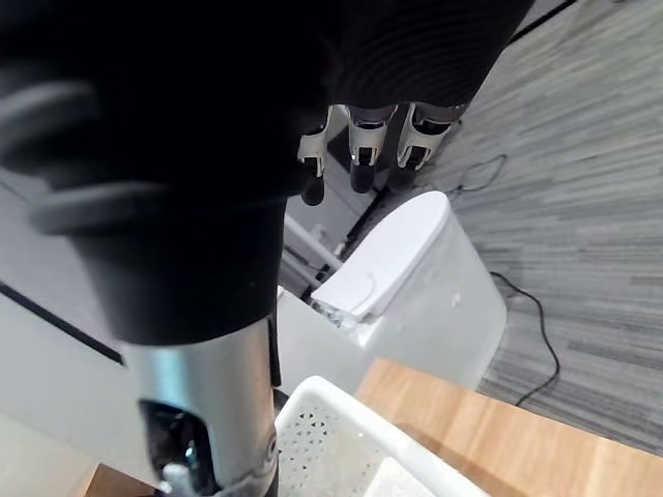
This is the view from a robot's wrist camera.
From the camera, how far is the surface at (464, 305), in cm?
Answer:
I'd estimate 88 centimetres.
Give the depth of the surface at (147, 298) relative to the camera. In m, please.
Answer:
Roughly 0.07 metres from the viewpoint.
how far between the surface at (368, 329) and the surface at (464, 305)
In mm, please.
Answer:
Roughly 322 millimetres.
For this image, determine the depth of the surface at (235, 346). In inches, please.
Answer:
3 inches or so.
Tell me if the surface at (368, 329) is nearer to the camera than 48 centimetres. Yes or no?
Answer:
No.
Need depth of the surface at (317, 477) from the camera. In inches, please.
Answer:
Looks like 14 inches.
